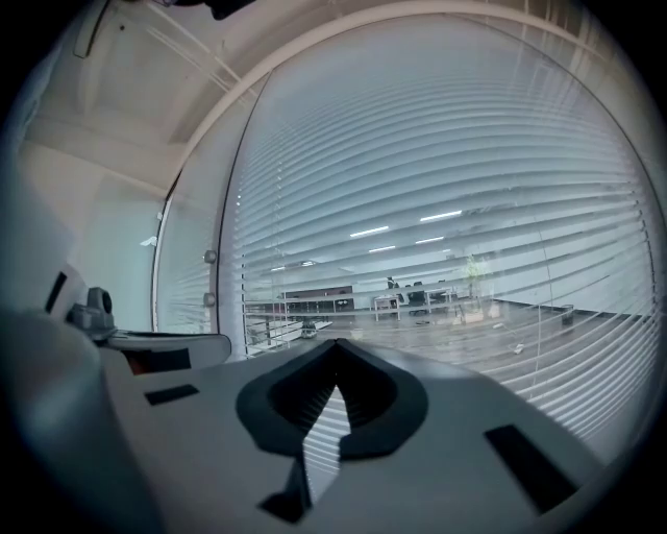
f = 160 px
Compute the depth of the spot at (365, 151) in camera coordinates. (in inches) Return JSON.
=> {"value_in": 7.7}
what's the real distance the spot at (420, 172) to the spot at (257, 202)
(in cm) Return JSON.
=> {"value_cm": 27.6}
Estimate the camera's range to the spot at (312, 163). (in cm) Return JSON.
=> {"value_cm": 23.5}
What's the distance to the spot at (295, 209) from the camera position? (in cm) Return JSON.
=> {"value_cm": 22.8}
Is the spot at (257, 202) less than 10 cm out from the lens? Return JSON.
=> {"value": false}
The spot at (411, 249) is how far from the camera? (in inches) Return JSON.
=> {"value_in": 6.1}
